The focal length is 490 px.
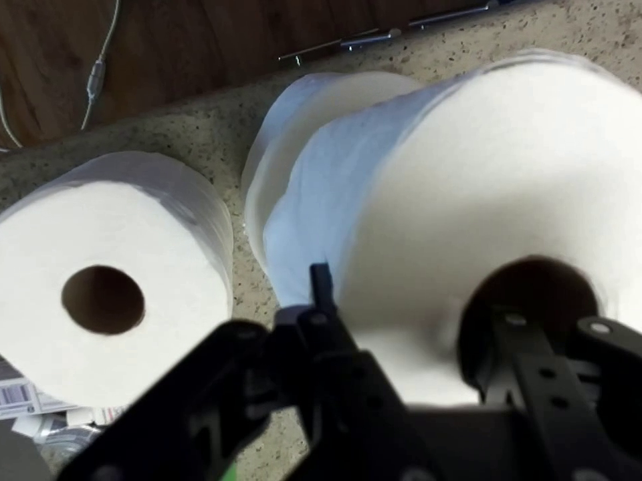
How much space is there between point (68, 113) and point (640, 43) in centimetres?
113.2

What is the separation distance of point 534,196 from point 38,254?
0.228 meters

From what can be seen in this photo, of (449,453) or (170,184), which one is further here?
(170,184)

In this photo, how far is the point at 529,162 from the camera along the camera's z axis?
13.0 cm

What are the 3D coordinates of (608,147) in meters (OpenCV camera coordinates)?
(0.073, -0.024, 0.130)

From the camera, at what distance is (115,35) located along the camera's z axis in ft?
3.578

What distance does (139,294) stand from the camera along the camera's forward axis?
10.92 inches

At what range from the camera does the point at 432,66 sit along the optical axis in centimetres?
35.9

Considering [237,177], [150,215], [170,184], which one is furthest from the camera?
[237,177]

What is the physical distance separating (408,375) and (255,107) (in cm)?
25.2

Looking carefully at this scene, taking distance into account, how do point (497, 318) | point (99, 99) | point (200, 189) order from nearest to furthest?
1. point (497, 318)
2. point (200, 189)
3. point (99, 99)

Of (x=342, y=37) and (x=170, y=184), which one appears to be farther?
(x=342, y=37)

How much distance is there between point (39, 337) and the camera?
0.256 m

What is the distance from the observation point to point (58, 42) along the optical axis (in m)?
1.076

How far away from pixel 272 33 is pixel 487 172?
1125mm

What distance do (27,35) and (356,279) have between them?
4.041 ft

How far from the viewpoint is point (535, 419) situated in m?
0.085

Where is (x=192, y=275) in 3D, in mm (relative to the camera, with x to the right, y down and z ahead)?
(-69, 19, 260)

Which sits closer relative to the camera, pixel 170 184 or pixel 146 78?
pixel 170 184

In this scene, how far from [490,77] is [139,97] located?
1162 mm

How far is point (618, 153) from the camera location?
13.1 cm

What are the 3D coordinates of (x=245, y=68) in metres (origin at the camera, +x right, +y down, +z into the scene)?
(-0.180, -0.410, 1.159)

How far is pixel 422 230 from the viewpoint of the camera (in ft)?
0.442
